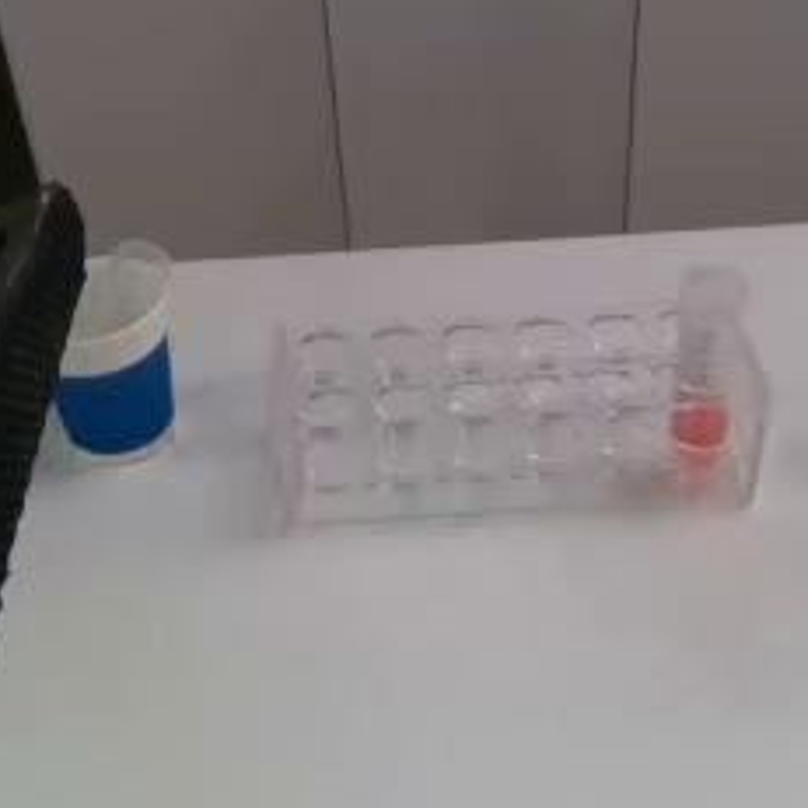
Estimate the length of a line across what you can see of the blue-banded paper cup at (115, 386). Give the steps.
Actual span: about 11.4 cm
Endpoints: (115, 250), (115, 463)
Span in the image = 463 - 250 = 213 px
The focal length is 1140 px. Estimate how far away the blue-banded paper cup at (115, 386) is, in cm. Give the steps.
Depth = focal length * actual span / span in the image = 1140 * 11.4 / 213 = 61.0 cm
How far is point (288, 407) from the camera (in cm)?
54.3
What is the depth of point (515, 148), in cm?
153.6
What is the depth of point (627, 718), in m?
0.466
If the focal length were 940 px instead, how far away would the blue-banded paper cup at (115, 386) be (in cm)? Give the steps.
Depth = focal length * actual span / span in the image = 940 * 11.4 / 213 = 50.3 cm
